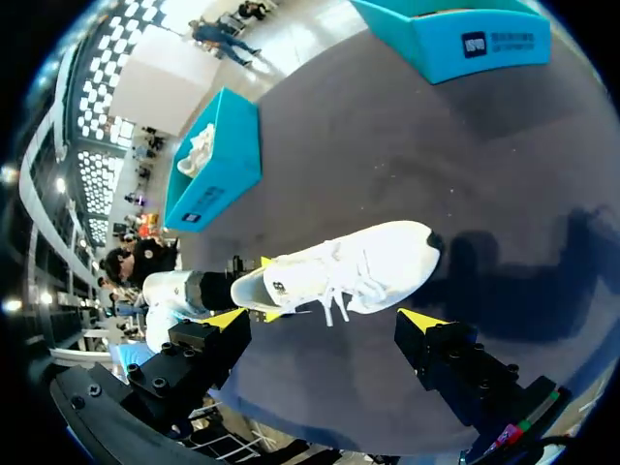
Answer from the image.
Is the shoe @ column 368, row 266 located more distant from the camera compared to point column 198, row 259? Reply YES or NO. NO
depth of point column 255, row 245 43.3 centimeters
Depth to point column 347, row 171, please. 32.5 centimeters
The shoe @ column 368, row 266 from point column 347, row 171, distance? 17.9 centimeters
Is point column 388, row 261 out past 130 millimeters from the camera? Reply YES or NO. YES
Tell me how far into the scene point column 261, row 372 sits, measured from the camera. 39.3 centimeters
